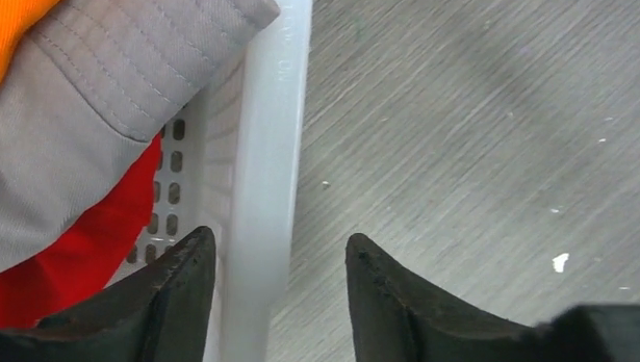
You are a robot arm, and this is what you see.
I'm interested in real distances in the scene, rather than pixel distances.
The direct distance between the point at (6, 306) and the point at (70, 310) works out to 8.7 centimeters.
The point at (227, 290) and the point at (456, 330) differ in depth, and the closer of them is the point at (456, 330).
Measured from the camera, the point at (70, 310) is 7.7 centimeters away.
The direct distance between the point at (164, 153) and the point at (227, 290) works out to 11.8 centimeters.
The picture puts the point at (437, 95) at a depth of 23.9 centimeters.
